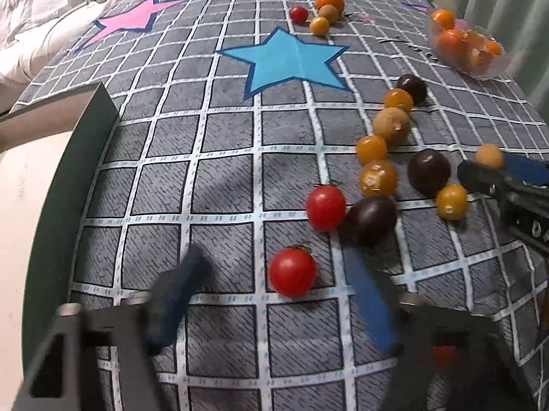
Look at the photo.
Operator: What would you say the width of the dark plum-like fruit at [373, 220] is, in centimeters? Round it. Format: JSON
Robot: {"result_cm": 3}
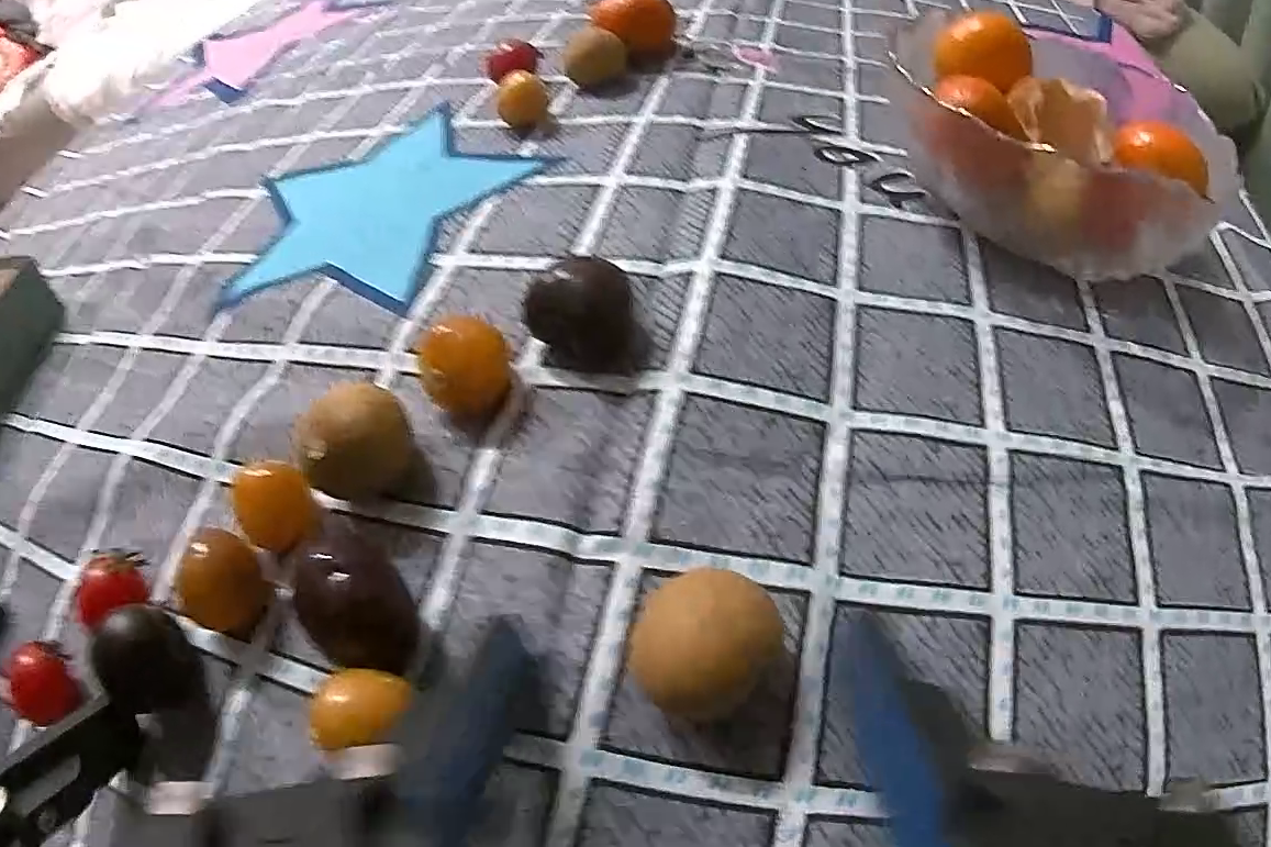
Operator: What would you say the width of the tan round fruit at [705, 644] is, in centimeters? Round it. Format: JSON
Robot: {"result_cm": 3}
